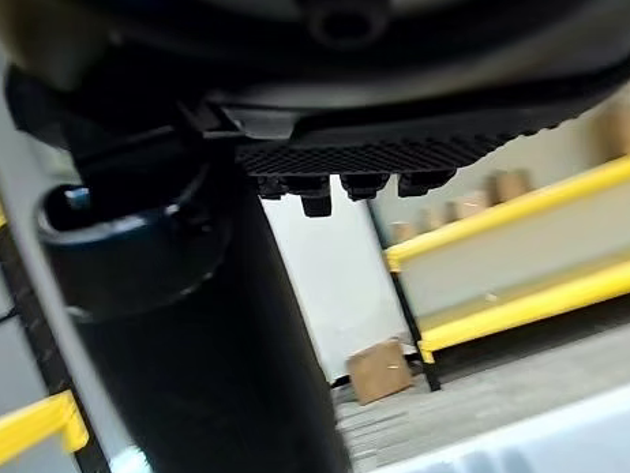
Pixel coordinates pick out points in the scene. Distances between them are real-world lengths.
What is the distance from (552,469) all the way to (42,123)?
12.15 inches

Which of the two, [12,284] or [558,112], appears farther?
[12,284]

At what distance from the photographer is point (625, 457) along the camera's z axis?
233 millimetres

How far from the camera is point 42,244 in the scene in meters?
0.063

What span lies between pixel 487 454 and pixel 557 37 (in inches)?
10.93

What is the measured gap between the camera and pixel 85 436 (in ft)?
2.196

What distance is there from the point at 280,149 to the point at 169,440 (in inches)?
2.17

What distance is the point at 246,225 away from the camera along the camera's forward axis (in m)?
0.068

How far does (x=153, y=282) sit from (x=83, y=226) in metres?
0.013

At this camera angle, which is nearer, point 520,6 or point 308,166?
point 520,6

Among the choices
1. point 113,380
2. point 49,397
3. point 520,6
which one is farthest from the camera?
point 49,397

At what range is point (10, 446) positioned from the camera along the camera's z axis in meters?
0.559

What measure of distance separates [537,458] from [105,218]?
0.291m

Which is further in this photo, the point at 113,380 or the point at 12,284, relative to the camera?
the point at 12,284

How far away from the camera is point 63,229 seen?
63 millimetres

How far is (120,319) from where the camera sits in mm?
64

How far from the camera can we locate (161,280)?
0.205 ft

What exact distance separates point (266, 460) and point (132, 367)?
3.1 cm

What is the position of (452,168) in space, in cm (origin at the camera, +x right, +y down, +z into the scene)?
(2.8, -1.4, 8.6)

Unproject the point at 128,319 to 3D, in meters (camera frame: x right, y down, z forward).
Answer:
(-0.029, 0.013, 0.064)

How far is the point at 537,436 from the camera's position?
0.250 m

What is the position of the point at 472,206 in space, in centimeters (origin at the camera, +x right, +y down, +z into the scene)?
(56.2, -10.5, 148.5)

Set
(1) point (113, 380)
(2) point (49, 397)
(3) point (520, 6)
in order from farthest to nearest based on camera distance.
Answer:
(2) point (49, 397)
(1) point (113, 380)
(3) point (520, 6)
